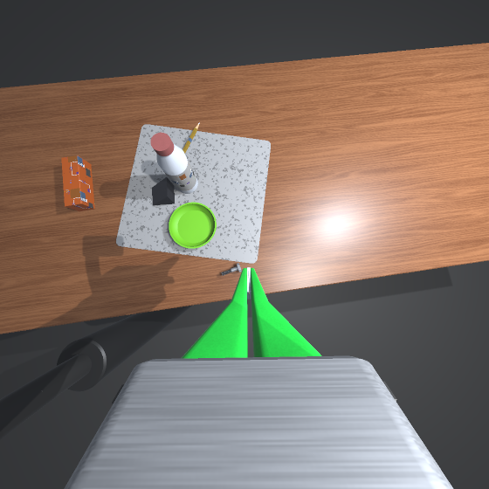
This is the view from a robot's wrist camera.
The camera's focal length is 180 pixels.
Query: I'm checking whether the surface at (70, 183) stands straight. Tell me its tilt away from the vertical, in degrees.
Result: Approximately 90 degrees
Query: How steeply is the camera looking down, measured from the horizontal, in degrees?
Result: Approximately 83 degrees
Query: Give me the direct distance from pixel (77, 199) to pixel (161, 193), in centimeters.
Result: Approximately 16.0 cm
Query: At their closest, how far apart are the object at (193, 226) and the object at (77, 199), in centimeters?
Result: Approximately 17.0 cm
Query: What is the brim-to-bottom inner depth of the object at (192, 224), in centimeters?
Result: Approximately 1.4 cm
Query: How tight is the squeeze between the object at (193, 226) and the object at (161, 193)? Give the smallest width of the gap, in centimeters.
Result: Approximately 2.0 cm
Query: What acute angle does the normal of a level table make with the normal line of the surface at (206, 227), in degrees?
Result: Approximately 2 degrees
